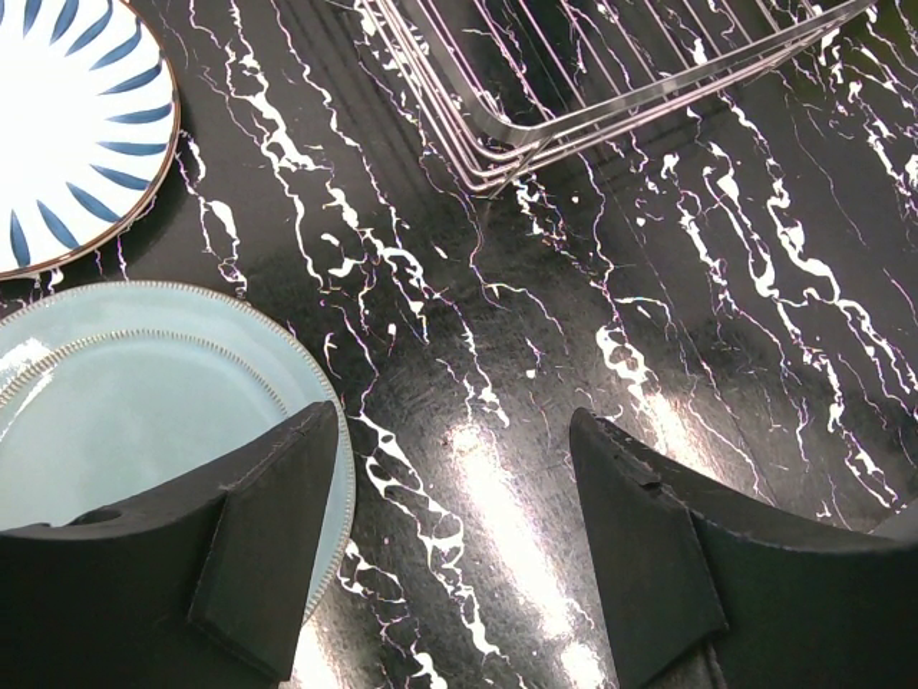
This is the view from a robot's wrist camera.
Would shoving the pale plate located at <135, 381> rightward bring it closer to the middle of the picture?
yes
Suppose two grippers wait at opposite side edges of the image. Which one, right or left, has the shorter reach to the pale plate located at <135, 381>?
left
